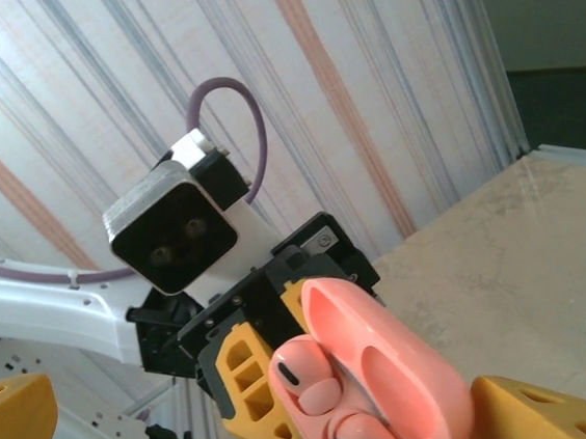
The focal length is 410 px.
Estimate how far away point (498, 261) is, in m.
0.580
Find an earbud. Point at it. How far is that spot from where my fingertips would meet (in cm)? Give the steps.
Where the fingertips would meet: pixel (259, 394), depth ≈ 9.4 cm
Earbud: pixel (303, 367), depth ≈ 11.2 cm
Forward = object depth - fingertip depth = 11.2 - 9.4 = 1.8 cm
Right of the fingertips ≈ 1.2 cm
Down from the fingertips ≈ -0.1 cm
Total distance = √(forward² + right² + down²) = √(1.8² + 1.2² + (-0.1)²) = 2.2 cm
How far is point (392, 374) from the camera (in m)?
0.094
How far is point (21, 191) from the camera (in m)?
0.657
